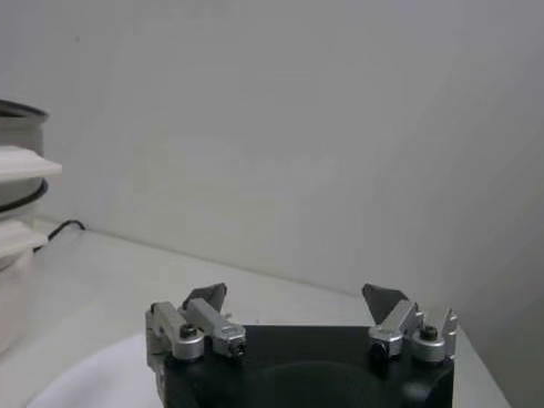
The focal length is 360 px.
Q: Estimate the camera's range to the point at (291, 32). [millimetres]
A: 527 millimeters
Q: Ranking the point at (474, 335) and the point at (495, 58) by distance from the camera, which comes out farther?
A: The point at (474, 335)
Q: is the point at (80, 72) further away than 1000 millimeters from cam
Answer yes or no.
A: No
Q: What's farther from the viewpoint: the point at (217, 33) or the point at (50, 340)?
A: The point at (217, 33)
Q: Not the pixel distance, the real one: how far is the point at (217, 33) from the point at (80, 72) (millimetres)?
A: 250 millimeters
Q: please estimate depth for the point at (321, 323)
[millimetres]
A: 498 millimeters
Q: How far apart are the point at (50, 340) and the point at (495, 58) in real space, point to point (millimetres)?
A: 640 millimeters
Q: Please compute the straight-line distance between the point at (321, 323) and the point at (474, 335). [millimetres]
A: 272 millimeters
